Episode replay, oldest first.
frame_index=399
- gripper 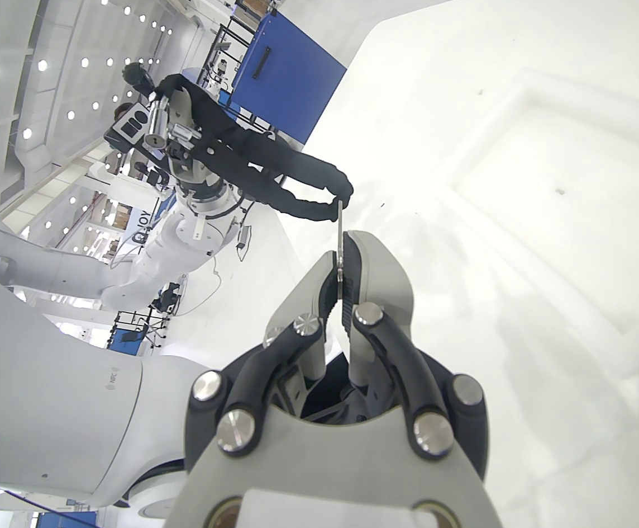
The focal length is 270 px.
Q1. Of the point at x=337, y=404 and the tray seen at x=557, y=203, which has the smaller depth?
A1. the tray seen at x=557, y=203

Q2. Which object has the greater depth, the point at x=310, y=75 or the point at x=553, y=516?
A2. the point at x=310, y=75

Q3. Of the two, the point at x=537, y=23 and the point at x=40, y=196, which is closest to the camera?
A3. the point at x=537, y=23

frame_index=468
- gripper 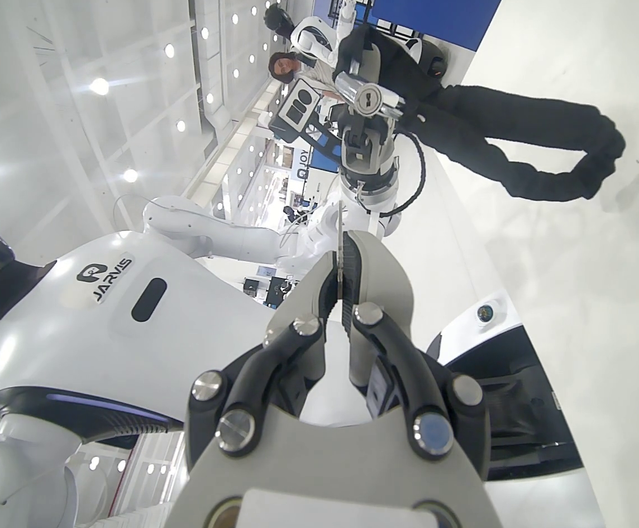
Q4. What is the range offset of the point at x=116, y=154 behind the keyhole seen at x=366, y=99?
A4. ~131.4 inches

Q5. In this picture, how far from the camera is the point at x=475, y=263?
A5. ~53.4 inches

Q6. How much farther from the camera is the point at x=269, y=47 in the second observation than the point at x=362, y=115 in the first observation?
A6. 202.3 inches

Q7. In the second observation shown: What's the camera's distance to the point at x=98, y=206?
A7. ~138.2 inches

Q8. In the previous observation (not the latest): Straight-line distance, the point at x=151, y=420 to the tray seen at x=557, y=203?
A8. ~23.1 inches

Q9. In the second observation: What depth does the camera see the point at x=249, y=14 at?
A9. ~190.4 inches

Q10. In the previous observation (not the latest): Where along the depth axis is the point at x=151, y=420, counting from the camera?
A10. ~15.9 inches

